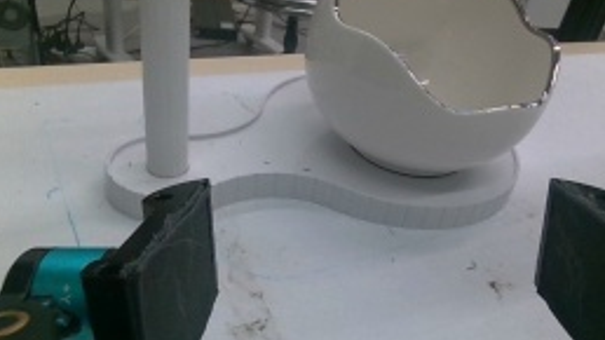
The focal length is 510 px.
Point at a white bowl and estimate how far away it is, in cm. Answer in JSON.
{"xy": [427, 57], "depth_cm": 33.6}
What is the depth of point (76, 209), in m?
0.239
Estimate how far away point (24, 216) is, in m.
0.230
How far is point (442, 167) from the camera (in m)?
0.265
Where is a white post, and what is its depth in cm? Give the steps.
Pixel: (165, 43)
Endpoints: (141, 52), (188, 52)
Size in pixels = 188 - 141 = 47 px
Real size: about 1.9 cm
Distance from the camera = focal length * real size / size in pixels = 510 * 1.9 / 47 = 20.6 cm
